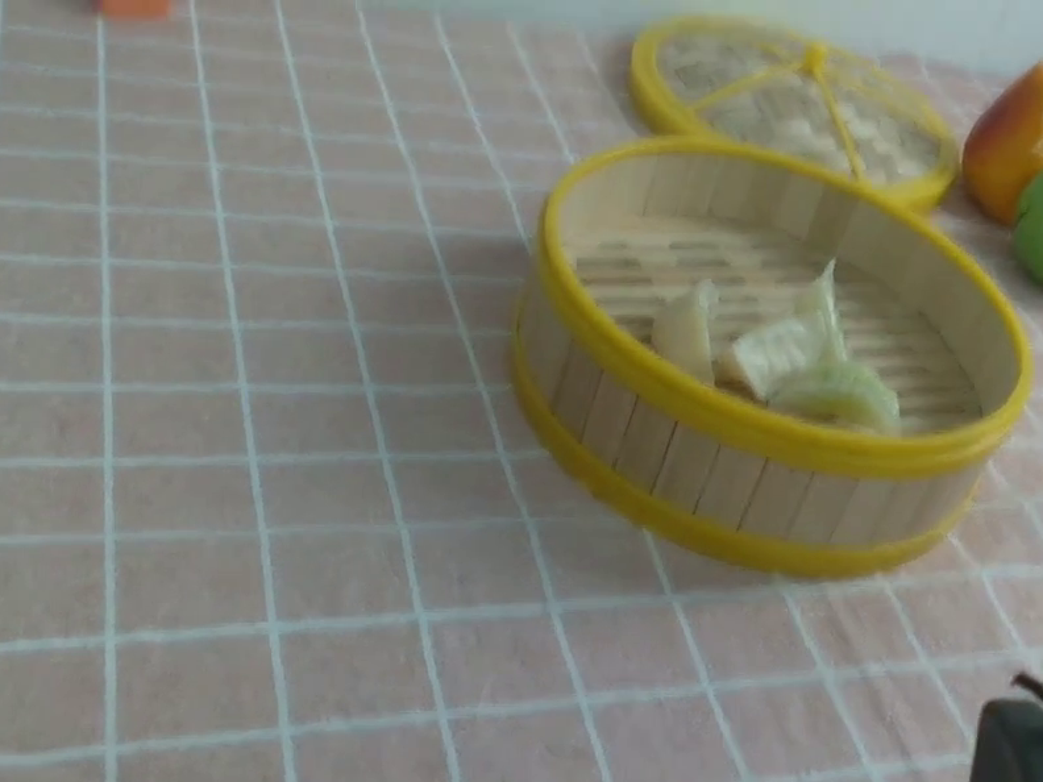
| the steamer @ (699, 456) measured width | 19.6 centimeters |
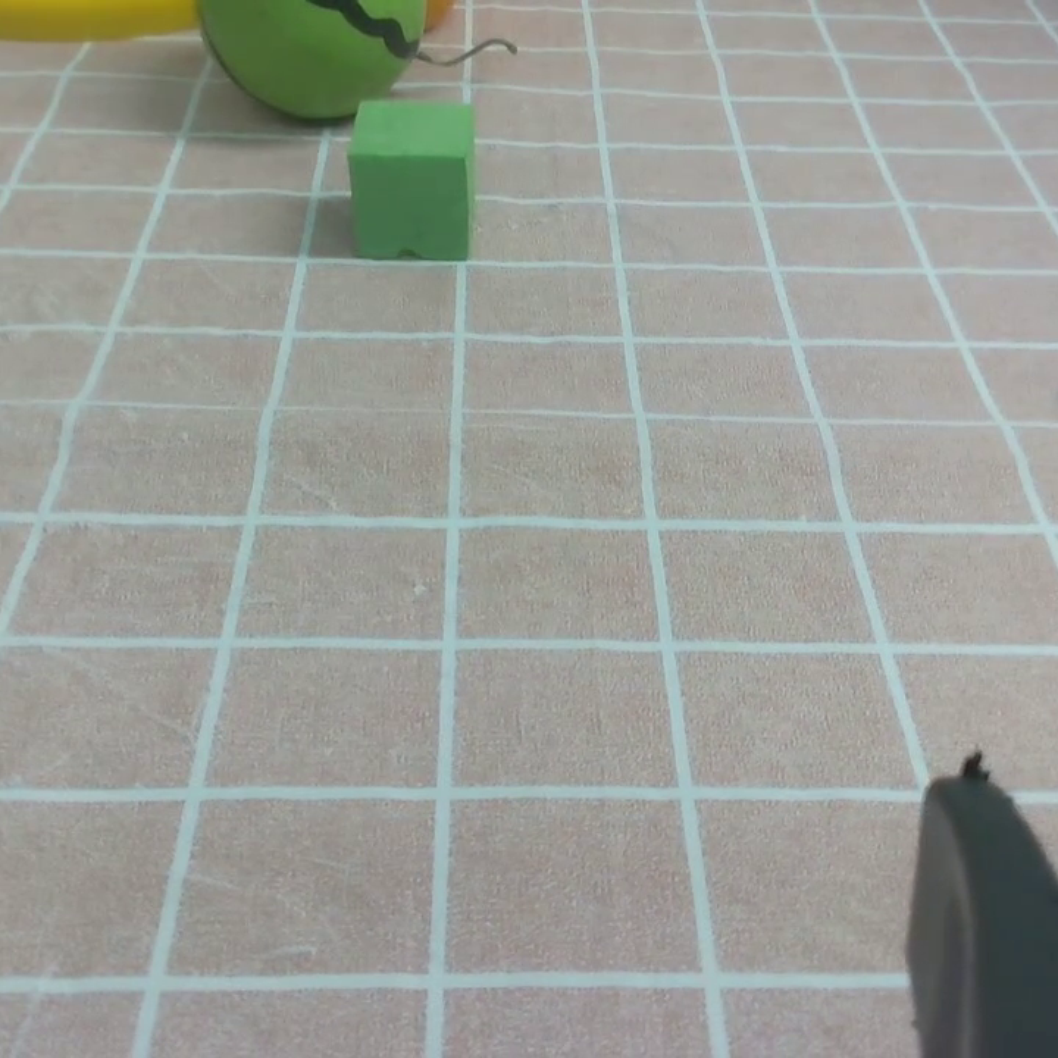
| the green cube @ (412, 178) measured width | 3.6 centimeters |
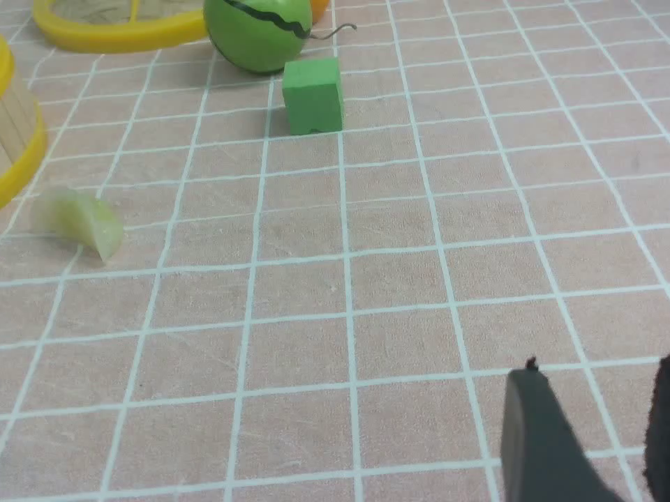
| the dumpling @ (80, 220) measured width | 2.8 centimeters |
